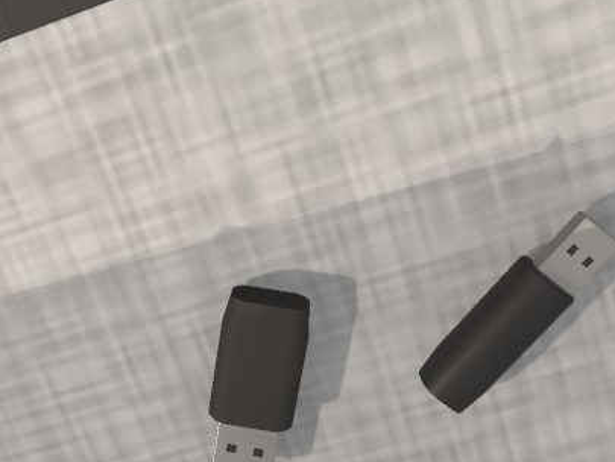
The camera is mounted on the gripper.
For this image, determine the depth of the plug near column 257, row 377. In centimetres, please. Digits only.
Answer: 16.8
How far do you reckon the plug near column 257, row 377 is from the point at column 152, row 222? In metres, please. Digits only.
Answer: 0.035
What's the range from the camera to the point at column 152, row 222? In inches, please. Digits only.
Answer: 6.7
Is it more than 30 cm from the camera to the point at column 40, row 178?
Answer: nope
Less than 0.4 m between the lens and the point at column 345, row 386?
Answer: yep
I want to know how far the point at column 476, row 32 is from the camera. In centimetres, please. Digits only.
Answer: 16.1
